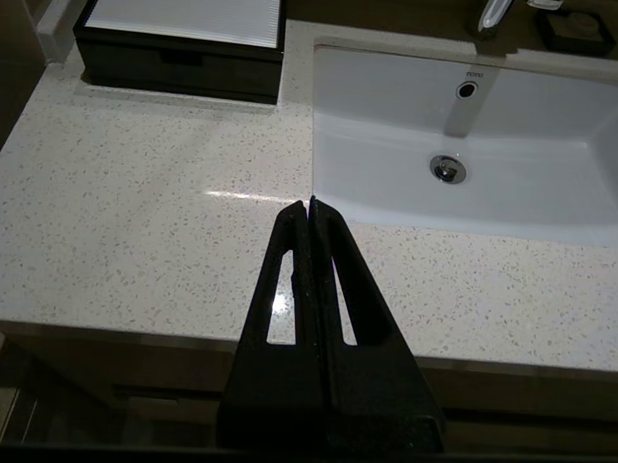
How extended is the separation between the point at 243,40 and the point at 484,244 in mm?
321

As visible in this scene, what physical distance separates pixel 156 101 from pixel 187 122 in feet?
0.155

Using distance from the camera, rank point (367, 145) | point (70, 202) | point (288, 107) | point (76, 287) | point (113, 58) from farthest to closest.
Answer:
point (367, 145), point (288, 107), point (113, 58), point (70, 202), point (76, 287)

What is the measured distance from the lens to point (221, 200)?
41.0 centimetres

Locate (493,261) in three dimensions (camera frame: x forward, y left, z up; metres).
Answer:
(0.422, -0.177, -0.029)

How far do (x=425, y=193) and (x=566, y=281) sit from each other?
268mm

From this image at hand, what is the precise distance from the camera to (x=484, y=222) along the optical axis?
2.111ft

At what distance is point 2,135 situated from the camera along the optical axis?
0.569 m

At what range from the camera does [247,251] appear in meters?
0.386

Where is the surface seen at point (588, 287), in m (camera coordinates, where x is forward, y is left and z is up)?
(0.426, -0.267, -0.054)

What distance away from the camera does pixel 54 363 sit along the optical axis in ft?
1.732

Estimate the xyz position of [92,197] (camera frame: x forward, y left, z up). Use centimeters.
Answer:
(38.8, 20.8, 3.3)

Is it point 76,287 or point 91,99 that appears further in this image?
point 91,99

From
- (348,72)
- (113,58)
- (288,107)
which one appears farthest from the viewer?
(348,72)

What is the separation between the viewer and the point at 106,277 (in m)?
0.350

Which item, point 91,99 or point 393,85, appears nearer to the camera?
point 91,99

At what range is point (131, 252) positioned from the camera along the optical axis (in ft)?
1.198

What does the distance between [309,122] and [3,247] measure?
1.097ft

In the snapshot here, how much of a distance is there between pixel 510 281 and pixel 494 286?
0.78 inches

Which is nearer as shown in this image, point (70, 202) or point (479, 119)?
point (70, 202)

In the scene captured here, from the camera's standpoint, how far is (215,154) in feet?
1.444

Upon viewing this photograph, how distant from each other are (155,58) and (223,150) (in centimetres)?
12.1

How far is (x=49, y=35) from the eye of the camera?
17.37 inches
